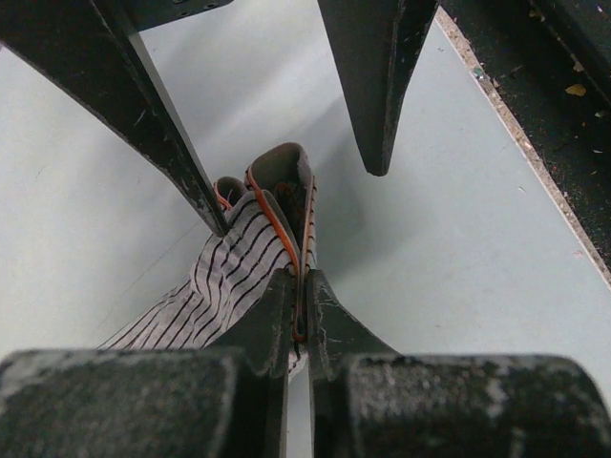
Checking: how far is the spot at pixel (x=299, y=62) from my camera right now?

22.8 cm

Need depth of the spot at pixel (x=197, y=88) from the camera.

28.3 cm

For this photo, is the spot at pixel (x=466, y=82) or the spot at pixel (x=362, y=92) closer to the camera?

The spot at pixel (x=362, y=92)

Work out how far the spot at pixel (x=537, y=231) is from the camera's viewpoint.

15.0 cm

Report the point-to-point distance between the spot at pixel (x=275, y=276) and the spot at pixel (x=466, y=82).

11.4 cm

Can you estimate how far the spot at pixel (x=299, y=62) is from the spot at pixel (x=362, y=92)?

9.7 cm

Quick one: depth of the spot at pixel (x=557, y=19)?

15.5 cm

